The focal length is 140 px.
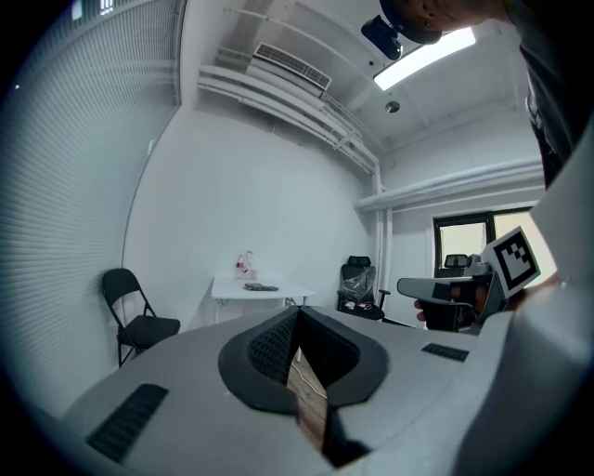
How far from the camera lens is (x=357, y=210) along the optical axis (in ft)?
8.187

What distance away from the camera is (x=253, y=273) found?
1.433 metres

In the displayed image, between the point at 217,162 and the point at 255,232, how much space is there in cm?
90.5

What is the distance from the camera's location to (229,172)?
1.378 m

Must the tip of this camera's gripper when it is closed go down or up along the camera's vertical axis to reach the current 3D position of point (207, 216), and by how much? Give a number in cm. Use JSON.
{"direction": "up", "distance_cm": 27.2}

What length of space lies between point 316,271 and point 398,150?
2.722m

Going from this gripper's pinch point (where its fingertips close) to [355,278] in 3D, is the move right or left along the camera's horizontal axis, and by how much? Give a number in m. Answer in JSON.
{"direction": "right", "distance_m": 0.875}

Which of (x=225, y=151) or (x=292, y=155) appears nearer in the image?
(x=225, y=151)

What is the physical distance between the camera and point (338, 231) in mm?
2168

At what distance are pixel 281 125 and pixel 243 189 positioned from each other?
1230 mm

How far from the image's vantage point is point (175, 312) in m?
1.015

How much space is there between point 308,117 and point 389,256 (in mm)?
2423

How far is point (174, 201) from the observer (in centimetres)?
108.3

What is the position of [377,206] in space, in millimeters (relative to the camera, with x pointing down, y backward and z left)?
(-547, -2237, -1395)

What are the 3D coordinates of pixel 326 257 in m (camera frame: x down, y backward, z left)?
(0.279, -2.007, -0.416)

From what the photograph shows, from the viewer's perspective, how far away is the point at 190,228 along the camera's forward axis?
3.820ft

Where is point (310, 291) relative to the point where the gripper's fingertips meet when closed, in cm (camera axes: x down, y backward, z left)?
(42.4, -109.0, -10.6)

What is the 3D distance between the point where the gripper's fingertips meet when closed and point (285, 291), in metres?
1.088

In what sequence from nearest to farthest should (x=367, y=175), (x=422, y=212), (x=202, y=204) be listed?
1. (x=202, y=204)
2. (x=422, y=212)
3. (x=367, y=175)

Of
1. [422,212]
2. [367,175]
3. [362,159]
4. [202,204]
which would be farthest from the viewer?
[367,175]

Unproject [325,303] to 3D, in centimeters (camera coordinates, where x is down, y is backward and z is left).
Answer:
(98.3, -196.5, -41.3)

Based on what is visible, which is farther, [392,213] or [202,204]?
[392,213]

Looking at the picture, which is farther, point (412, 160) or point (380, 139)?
point (380, 139)

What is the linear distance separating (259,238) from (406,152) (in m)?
2.918

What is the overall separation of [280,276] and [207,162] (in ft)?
5.060

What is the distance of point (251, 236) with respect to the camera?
147.2 cm

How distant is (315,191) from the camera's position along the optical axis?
1975 millimetres
